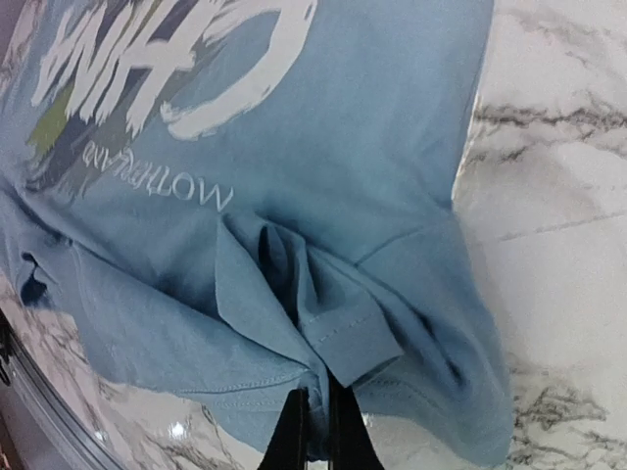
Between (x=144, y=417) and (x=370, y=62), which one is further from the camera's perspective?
(x=144, y=417)

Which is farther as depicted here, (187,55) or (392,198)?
(187,55)

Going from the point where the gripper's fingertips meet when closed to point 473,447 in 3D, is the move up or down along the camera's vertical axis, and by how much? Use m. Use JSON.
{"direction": "down", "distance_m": 0.040}

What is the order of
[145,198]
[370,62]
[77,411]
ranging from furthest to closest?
[77,411] > [145,198] > [370,62]

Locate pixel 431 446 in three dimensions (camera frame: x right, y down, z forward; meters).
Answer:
(0.055, 0.094, 0.120)

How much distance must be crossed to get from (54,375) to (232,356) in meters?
0.27

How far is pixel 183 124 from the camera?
17.0 centimetres

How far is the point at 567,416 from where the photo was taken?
0.10 meters

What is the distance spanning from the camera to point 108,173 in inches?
7.73

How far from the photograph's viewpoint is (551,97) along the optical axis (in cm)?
10.0

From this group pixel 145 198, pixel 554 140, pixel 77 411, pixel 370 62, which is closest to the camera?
pixel 554 140

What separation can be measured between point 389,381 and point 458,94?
0.380 ft

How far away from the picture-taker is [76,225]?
208 mm

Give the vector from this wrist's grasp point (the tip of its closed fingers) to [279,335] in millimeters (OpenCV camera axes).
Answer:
(-11, -14, 28)

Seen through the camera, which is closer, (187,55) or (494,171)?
(494,171)

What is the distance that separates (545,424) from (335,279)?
11.2 cm

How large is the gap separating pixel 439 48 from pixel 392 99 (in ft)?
0.10

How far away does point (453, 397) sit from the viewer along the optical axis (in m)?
0.11

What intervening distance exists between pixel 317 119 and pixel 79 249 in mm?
187

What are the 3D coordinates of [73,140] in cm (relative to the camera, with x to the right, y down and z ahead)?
(-18.7, -7.4, 22.2)

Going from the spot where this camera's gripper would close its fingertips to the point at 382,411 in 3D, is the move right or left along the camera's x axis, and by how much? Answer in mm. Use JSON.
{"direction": "right", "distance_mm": 31}

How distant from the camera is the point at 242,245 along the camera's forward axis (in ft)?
0.46

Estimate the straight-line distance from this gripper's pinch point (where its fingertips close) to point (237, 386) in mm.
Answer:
61

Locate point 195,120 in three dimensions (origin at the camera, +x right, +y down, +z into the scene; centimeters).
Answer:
(-5.8, -5.9, 16.6)

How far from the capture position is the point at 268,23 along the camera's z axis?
0.487 feet

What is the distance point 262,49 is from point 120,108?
0.11 metres

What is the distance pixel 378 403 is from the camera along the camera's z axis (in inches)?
4.90
